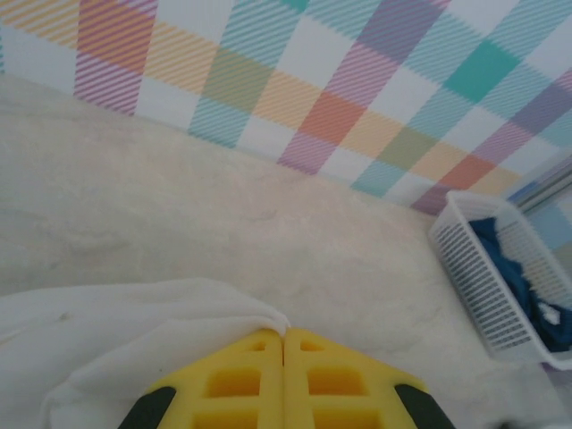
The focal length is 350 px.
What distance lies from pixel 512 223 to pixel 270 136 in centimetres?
60.4

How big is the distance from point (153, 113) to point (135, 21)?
142 millimetres

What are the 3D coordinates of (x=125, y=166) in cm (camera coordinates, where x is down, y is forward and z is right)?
(-7.0, 50.0, -22.2)

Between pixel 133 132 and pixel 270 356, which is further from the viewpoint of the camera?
pixel 133 132

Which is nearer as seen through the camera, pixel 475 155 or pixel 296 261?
pixel 296 261

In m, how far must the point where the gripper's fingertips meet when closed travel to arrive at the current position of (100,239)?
0.394

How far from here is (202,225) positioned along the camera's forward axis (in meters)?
0.502

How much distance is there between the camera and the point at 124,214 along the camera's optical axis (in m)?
0.456

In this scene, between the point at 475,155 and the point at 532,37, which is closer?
the point at 532,37

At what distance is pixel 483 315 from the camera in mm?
624

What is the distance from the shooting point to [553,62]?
1.819 ft

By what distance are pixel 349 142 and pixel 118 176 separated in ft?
1.308

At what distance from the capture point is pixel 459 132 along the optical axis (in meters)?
0.654

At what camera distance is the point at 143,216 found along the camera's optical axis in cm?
46.6

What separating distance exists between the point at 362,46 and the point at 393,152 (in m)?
0.232

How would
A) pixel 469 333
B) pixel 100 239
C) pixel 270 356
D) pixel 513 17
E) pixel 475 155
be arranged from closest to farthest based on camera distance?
pixel 270 356 → pixel 100 239 → pixel 513 17 → pixel 469 333 → pixel 475 155

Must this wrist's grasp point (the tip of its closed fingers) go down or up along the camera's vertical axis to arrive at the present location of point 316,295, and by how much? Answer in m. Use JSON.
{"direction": "down", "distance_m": 0.084}

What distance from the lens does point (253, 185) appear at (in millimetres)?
600

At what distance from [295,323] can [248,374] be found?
42.3cm

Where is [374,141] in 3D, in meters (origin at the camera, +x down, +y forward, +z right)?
(-0.138, 0.654, 0.174)

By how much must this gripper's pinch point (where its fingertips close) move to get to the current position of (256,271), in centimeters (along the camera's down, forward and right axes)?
(4.4, 40.8, -3.5)

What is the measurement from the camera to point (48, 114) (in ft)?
1.610

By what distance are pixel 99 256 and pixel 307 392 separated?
409 mm

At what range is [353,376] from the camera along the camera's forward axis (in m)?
0.070

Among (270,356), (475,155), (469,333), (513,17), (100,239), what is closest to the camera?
(270,356)

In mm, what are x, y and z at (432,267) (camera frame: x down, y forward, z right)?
(104, 700, 303)

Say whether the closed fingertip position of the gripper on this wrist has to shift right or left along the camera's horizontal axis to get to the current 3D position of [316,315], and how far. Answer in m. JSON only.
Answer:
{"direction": "right", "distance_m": 0.051}
